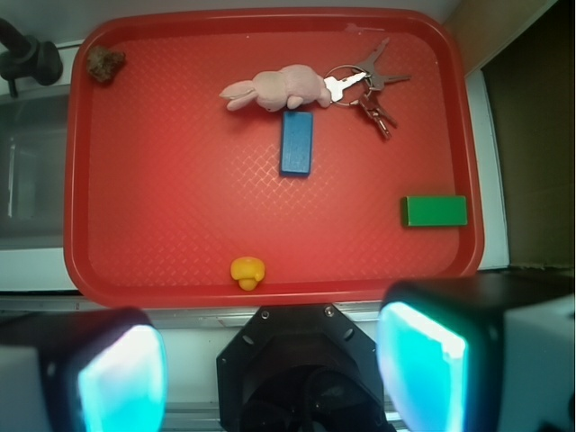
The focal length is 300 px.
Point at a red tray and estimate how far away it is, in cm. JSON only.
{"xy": [170, 179], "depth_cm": 29.7}
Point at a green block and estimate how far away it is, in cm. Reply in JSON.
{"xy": [434, 210], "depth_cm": 28.3}
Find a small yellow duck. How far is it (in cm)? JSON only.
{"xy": [247, 272], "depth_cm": 27.4}
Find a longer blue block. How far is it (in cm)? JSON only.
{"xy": [297, 141], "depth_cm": 28.8}
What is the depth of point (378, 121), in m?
0.295
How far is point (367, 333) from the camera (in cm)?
28.6
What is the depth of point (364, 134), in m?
0.302
